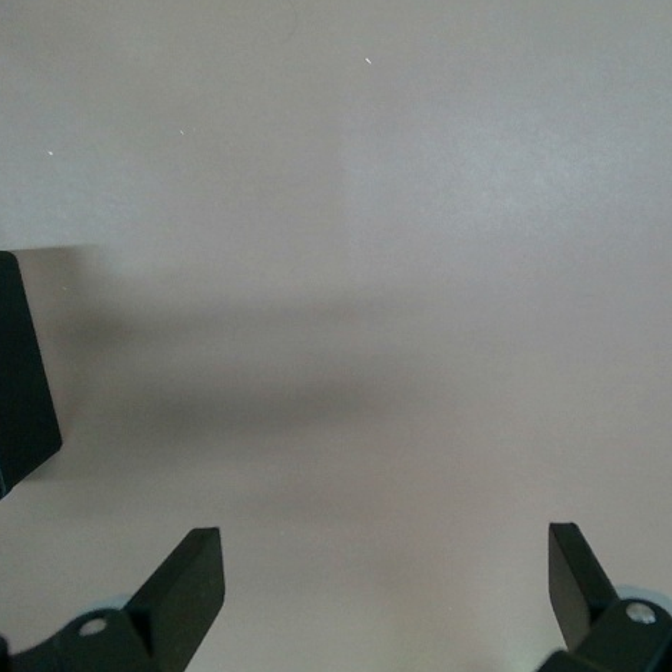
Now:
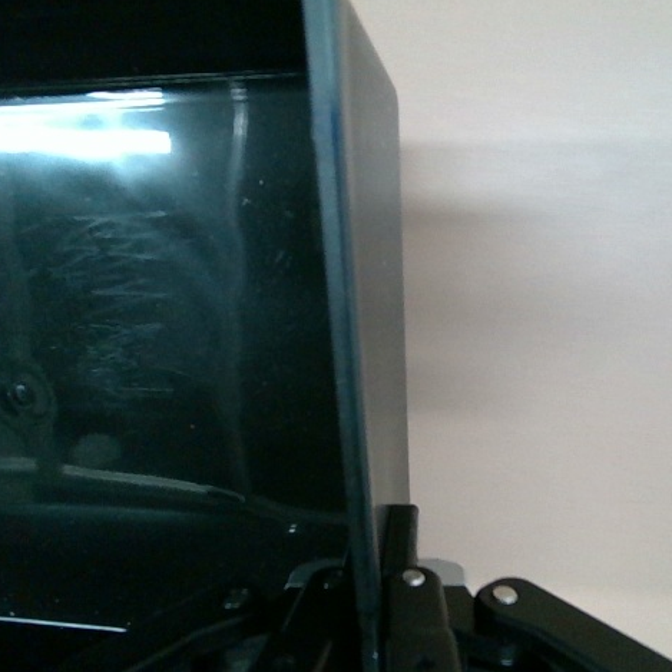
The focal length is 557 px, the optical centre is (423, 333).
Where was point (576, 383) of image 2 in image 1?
[546, 237]
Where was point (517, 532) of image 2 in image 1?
[525, 334]
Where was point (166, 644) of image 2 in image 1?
on the gripper
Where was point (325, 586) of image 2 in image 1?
on the gripper
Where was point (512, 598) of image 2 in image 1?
on the gripper
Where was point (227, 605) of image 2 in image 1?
on the gripper
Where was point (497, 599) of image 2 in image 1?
on the gripper
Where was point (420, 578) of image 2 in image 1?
on the gripper
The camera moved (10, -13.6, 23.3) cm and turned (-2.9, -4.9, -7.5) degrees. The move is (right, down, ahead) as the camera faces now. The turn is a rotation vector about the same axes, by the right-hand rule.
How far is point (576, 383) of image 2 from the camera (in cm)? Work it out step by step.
In image 1: (546, 237)
Lens distortion: small
Without the rotation = (546, 237) rotated by (2.9, 4.9, 7.5) degrees = (612, 226)
Parallax in y = 226 - 383 = -157 px
Pixels from centre = 226 - 333 = -107 px
Depth = (focal length * move down - pixels from centre * move ahead) / parallax = (557 * (-13.6) - (-107) * 23.3) / (-157) = (-7575.2 - (-2493.1)) / (-157) = -5082.1 / (-157) = 32.4 cm
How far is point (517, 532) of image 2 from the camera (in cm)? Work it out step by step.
In image 1: (525, 334)
Lens distortion: small
Without the rotation = (525, 334) rotated by (2.9, 4.9, 7.5) degrees = (576, 322)
Parallax in y = 322 - 532 = -210 px
Pixels from centre = 322 - 333 = -11 px
Depth = (focal length * move down - pixels from centre * move ahead) / parallax = (557 * (-13.6) - (-11) * 23.3) / (-210) = (-7575.2 - (-256.3)) / (-210) = -7318.9 / (-210) = 34.9 cm
